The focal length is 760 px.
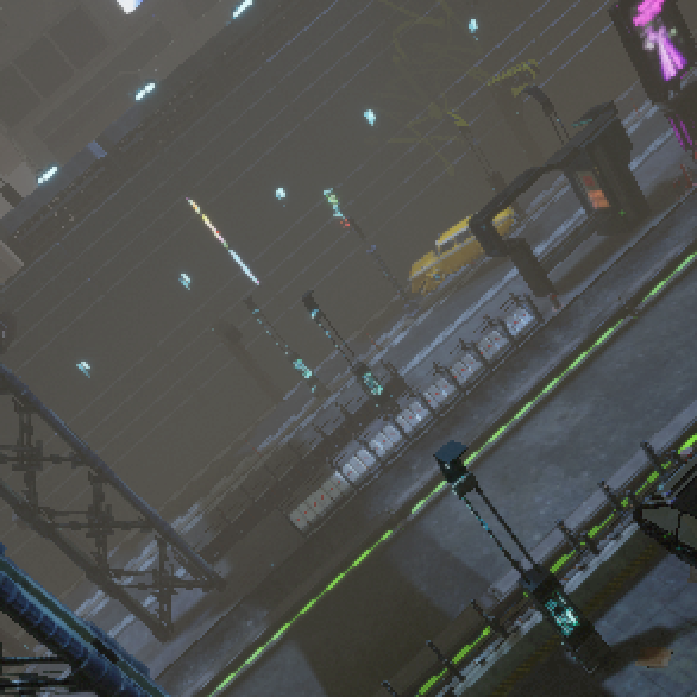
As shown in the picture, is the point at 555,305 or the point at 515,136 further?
the point at 515,136

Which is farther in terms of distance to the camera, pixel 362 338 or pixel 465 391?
pixel 362 338

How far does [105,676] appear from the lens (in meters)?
10.1

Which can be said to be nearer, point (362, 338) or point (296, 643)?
point (296, 643)

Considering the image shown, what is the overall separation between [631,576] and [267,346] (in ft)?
85.8

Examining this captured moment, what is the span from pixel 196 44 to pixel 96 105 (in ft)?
23.4

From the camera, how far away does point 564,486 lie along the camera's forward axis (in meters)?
20.0

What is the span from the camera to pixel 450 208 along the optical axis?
4081cm

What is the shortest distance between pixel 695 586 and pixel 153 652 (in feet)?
59.7

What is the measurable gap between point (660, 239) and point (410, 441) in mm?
10900

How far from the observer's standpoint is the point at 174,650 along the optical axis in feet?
77.5

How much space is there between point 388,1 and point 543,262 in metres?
17.0

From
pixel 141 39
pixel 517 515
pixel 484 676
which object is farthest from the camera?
pixel 141 39

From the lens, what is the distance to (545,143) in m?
42.2

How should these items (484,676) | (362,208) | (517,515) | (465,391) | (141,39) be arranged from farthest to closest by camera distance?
(141,39) → (362,208) → (465,391) → (517,515) → (484,676)

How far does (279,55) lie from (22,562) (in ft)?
86.0

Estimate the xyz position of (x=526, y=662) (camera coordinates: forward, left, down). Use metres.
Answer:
(13.65, -3.42, 5.98)

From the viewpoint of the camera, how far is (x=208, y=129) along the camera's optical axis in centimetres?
3648

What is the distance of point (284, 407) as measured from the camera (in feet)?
121

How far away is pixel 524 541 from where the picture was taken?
1905 cm

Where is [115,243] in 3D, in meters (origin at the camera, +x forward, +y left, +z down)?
(35.53, 10.42, -4.35)

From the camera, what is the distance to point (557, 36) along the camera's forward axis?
41.6 meters

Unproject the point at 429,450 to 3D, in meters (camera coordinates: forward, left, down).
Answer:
(25.00, -2.68, 3.49)
